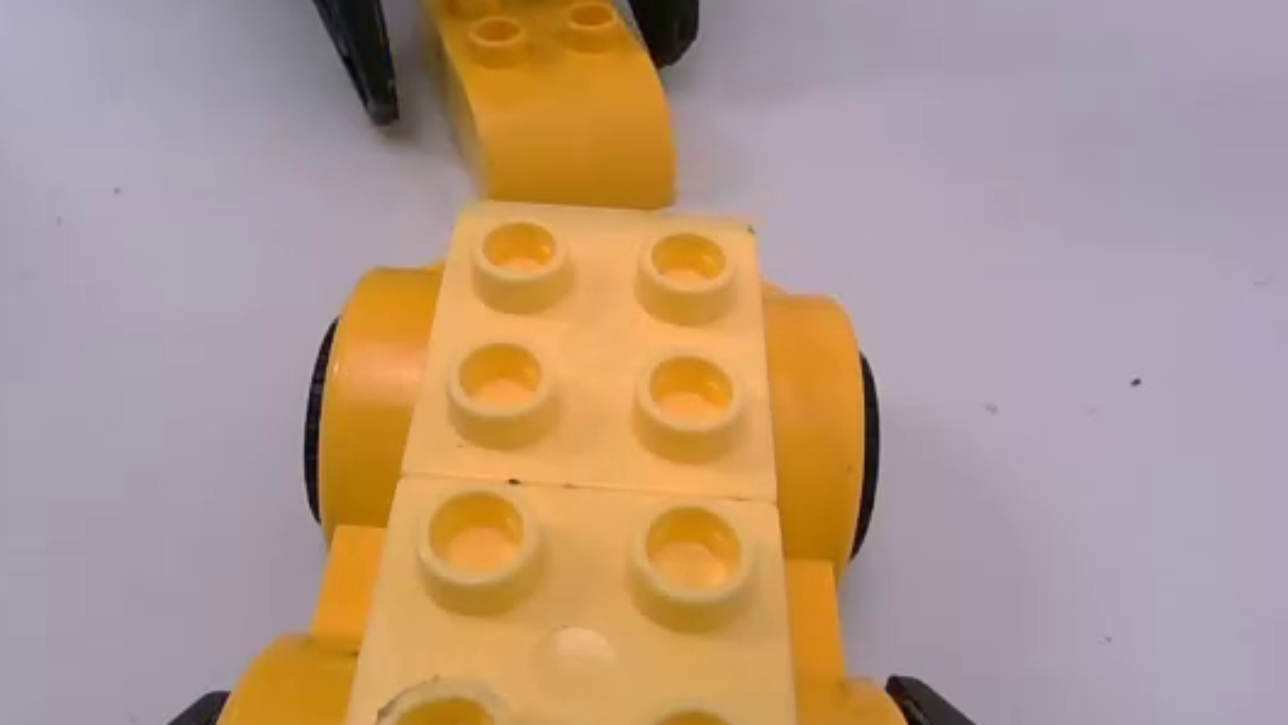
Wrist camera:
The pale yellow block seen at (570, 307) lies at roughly nine centimetres from the camera.
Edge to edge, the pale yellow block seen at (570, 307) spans three centimetres.
